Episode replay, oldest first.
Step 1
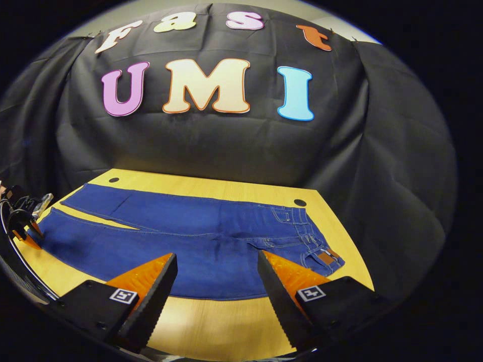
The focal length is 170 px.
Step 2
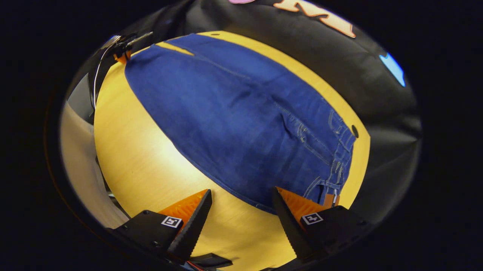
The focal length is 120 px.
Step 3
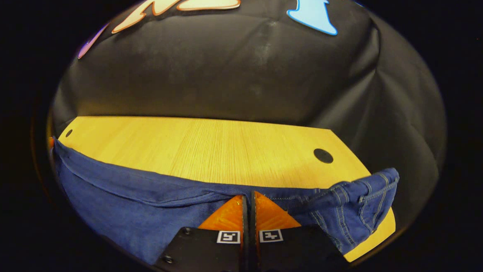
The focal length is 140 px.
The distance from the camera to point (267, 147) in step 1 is 741 mm.
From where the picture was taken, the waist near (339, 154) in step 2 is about 213 mm away.
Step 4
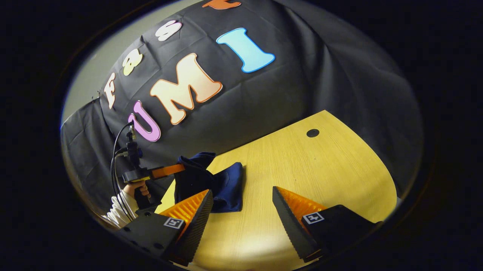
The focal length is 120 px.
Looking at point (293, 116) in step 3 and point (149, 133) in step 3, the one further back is point (293, 116) in step 3.
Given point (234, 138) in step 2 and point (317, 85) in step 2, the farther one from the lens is point (317, 85) in step 2.
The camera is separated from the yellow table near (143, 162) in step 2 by 144 mm.
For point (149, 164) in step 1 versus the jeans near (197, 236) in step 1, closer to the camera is the jeans near (197, 236) in step 1.
